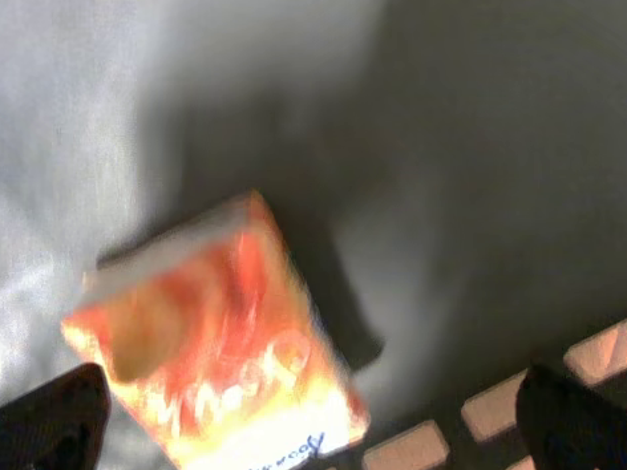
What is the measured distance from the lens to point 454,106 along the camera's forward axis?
0.110 m

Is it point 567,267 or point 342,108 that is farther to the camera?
point 567,267

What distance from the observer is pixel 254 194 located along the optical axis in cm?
11.2

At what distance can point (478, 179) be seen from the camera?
0.387ft

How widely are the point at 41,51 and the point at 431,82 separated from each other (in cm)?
9.0

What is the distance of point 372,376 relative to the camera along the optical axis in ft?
0.454

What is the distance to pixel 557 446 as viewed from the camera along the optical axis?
0.082m

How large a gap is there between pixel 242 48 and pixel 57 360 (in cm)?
10.3

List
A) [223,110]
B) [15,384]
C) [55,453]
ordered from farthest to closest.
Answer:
1. [15,384]
2. [223,110]
3. [55,453]

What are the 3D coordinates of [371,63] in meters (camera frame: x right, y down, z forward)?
(0.014, -0.041, 0.103)

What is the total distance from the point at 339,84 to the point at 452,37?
1.15 inches

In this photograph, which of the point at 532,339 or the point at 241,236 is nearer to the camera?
the point at 241,236

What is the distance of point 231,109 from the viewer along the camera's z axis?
0.104m

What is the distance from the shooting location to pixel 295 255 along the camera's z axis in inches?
4.74

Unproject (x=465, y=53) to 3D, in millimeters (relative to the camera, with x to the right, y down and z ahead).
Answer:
(37, -44, 105)

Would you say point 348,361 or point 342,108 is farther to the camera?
point 348,361

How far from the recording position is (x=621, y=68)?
0.111 m

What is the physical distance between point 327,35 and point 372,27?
11 millimetres

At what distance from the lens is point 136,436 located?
0.135 m

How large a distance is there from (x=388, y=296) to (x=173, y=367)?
0.209 ft

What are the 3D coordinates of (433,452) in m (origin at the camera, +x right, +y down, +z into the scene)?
(0.037, 0.066, 0.131)

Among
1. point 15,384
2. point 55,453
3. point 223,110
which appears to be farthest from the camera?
point 15,384

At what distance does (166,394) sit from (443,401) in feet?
0.297
